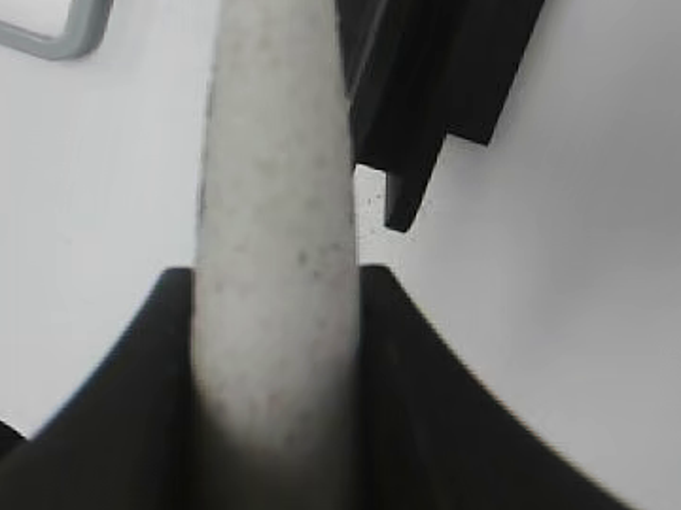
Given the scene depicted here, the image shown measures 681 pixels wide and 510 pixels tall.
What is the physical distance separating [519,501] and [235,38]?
5.8 centimetres

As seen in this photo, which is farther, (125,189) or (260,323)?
(125,189)

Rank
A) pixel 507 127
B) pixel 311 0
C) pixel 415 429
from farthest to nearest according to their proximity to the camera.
pixel 507 127 > pixel 311 0 > pixel 415 429

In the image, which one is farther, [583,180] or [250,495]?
[583,180]

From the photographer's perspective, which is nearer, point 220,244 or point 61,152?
point 220,244

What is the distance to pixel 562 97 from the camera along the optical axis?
300 millimetres

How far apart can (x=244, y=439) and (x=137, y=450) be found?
1.3cm

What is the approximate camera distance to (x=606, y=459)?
0.348 meters

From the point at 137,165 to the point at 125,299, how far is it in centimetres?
5.2

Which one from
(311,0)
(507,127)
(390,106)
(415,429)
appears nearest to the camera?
(415,429)

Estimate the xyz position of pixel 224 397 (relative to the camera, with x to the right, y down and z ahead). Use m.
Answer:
(-0.011, 0.014, 0.091)

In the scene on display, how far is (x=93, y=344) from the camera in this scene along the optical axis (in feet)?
1.132

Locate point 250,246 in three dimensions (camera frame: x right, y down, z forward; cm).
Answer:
(-0.9, -0.1, 9.4)

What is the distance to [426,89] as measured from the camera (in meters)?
0.177

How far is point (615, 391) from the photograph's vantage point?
0.338 meters

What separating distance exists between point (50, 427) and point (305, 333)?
2.5 centimetres

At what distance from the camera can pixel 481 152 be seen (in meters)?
0.308

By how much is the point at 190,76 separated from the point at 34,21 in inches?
2.11

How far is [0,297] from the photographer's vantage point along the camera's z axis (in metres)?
0.340

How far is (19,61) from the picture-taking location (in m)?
0.305

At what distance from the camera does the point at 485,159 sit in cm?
30.9

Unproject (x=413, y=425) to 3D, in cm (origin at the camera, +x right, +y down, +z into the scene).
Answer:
(0.6, 1.5, 8.4)
